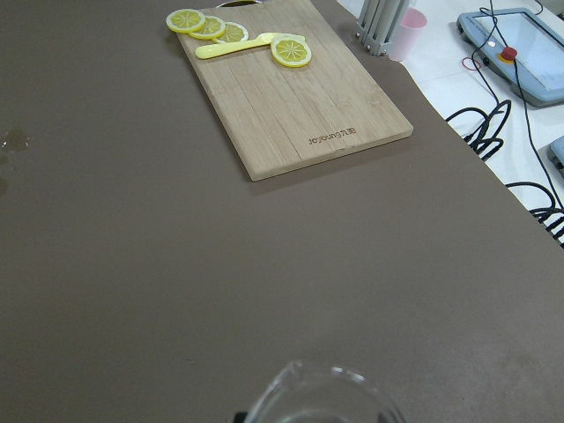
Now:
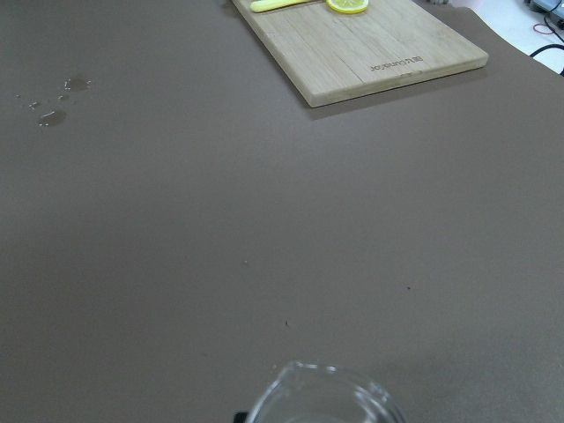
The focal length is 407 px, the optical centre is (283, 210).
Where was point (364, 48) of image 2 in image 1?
[304, 113]
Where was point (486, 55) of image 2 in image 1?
[411, 127]
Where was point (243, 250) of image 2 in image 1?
[189, 346]
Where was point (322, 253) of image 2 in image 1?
[259, 347]
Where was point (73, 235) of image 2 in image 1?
[28, 334]
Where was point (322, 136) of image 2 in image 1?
[262, 215]
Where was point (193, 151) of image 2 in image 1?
[140, 232]
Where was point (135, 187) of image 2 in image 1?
[85, 276]
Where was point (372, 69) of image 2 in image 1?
[310, 142]
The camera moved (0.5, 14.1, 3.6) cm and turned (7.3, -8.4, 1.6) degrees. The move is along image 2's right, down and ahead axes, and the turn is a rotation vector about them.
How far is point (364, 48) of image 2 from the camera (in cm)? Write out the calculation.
Same point in image 1: (304, 113)
Lens distortion: small
Corrected for the turn = (304, 113) rotated by (-7.3, 8.4, -1.6) degrees = (362, 164)
Parallax in y = 164 - 48 = 116 px
Pixels from centre = 164 - 210 = -46 px
Depth = (focal length * move down - pixels from centre * move ahead) / parallax = (407 * 14.1 - (-46) * 3.6) / 116 = (5738.7 - (-165.6)) / 116 = 5904.3 / 116 = 50.9 cm
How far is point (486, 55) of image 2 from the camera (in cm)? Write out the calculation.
Same point in image 1: (411, 127)
Lens distortion: small
Corrected for the turn = (411, 127) rotated by (-7.3, 8.4, -1.6) degrees = (475, 172)
Parallax in y = 172 - 55 = 117 px
Pixels from centre = 172 - 210 = -38 px
Depth = (focal length * move down - pixels from centre * move ahead) / parallax = (407 * 14.1 - (-38) * 3.6) / 117 = (5738.7 - (-136.8)) / 117 = 5875.5 / 117 = 50.2 cm
